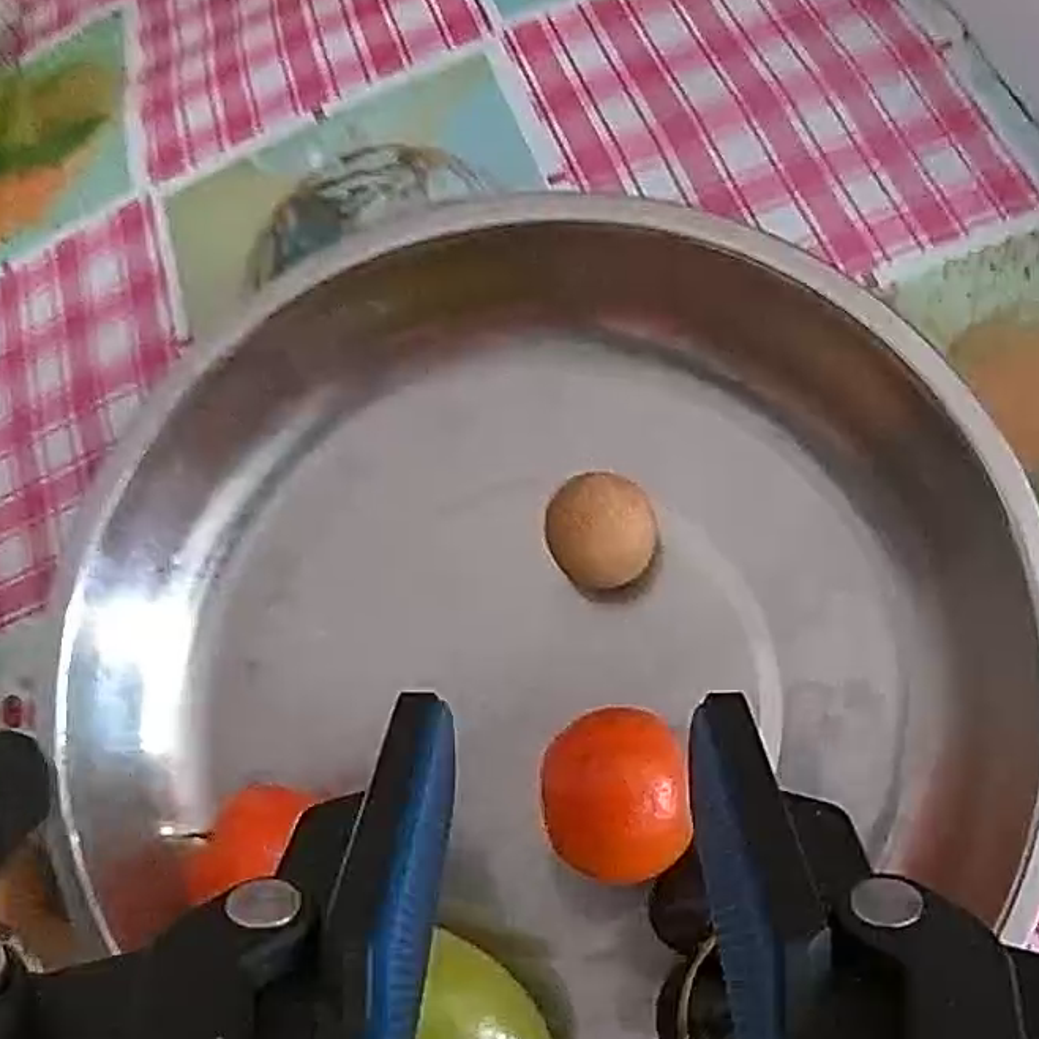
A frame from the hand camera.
Suppose the fingers open to 1.8 centimetres. Is the small tan fruit near <600, 531> too wide to slip between them?
yep
In the picture, would the green fruit near <477, 1025> be moved right or left to get to the dark fruit near <682, 910>?
right
With the small tan fruit near <600, 531> as the reference, is the steel bowl near <979, 465> to its left or right in the image?
right
Up or down: where is the steel bowl near <979, 465> in the image relative to the green fruit near <477, 1025>?
up
As seen in the frame, should the dark fruit near <682, 910> be carried up or down to reach the steel bowl near <979, 465>?
up
With the dark fruit near <682, 910> as the fixed target, is the small tan fruit near <600, 531> moved down or up in the image?
down
